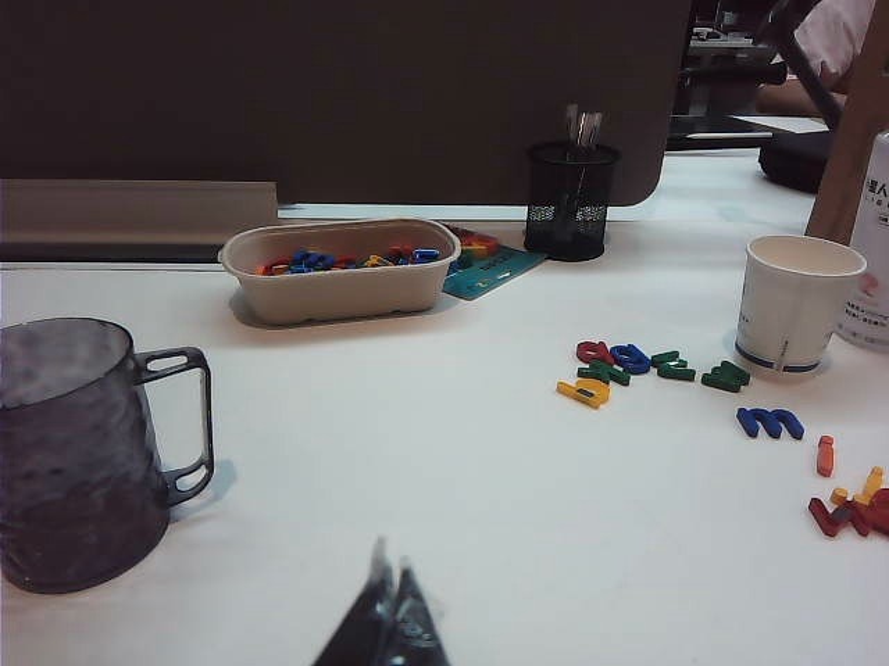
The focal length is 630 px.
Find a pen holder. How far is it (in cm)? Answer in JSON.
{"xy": [570, 174], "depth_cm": 59.1}
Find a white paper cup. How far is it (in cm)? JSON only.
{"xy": [798, 276], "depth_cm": 38.8}
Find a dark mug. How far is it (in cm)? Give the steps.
Position in the image: (88, 496)
Edges: (106, 322), (106, 579)
Size in the image = 579 − 322 = 257 px
Actual size ≈ 11.3 cm
Distance = focal length × actual size ÷ size in the image = 630 × 11.3 ÷ 257 = 27.7 cm
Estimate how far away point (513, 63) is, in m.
0.64
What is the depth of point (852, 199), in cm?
54.6
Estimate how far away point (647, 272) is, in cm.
60.2
